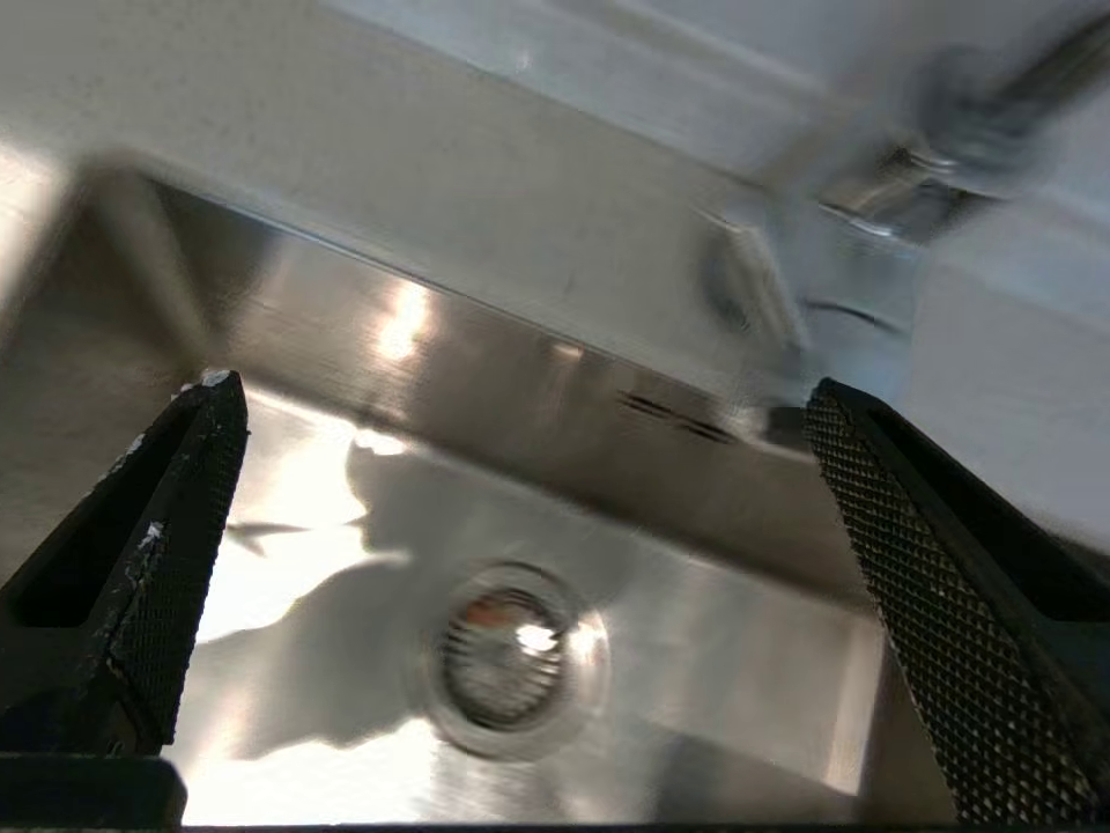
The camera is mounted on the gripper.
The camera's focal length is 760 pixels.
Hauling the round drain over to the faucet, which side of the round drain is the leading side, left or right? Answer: Right.
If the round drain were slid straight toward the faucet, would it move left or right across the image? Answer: Right.
